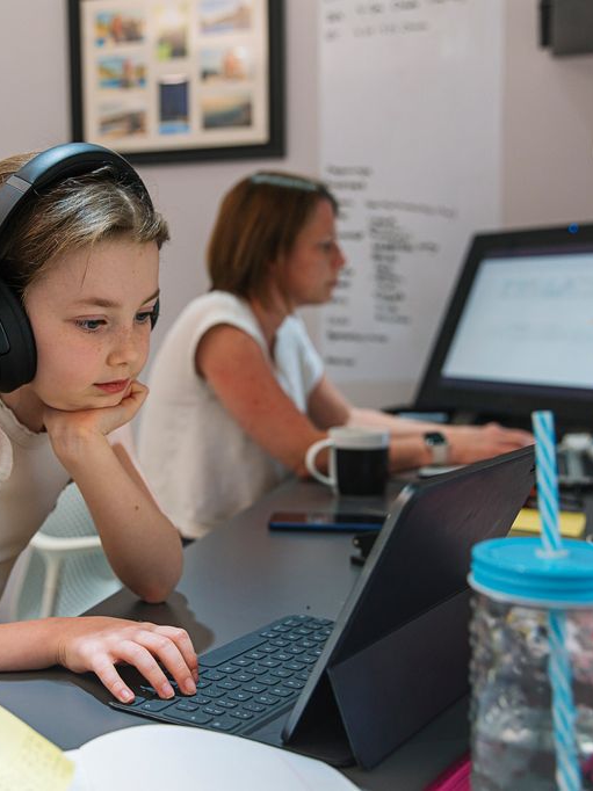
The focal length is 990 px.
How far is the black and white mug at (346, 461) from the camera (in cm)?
150.4
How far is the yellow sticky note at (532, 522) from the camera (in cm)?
124.8
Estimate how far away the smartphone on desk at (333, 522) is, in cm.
127.0
